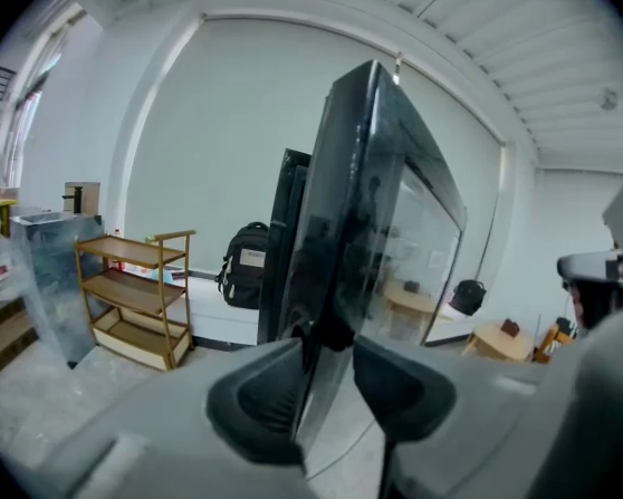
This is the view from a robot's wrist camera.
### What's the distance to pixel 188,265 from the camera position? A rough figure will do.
82cm

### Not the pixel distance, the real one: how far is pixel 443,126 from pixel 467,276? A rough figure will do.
162cm

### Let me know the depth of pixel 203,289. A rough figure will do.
98cm

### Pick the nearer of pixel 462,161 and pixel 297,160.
pixel 297,160

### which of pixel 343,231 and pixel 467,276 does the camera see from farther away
pixel 467,276

